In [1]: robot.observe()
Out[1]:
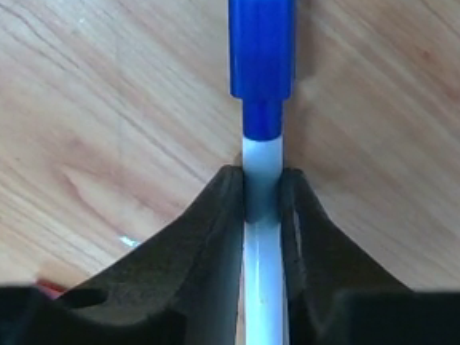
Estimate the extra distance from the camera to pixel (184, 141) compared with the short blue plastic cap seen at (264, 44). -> ~2.9 centimetres
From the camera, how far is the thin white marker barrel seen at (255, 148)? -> ~13.8 centimetres
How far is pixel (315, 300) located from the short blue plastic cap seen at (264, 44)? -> ~6.3 centimetres
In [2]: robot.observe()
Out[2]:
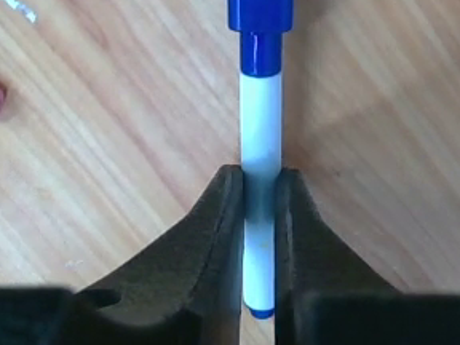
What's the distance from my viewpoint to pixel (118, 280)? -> ~8.6 centimetres
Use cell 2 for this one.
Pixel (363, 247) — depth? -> ~16.1 centimetres
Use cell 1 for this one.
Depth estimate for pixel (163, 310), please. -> ~7.2 centimetres
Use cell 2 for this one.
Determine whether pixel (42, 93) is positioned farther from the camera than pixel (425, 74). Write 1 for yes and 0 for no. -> 1
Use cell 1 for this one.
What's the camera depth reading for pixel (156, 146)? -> ~15.4 centimetres
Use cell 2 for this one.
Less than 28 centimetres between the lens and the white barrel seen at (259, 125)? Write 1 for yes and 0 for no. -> 1
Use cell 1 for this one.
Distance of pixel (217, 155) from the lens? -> ~15.2 centimetres
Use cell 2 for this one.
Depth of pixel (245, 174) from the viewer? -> ~14.2 centimetres
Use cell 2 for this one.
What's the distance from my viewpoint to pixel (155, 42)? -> ~14.6 centimetres
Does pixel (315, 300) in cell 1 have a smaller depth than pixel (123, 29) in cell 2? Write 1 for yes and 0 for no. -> 1
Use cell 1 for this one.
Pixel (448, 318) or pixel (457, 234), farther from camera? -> Pixel (457, 234)
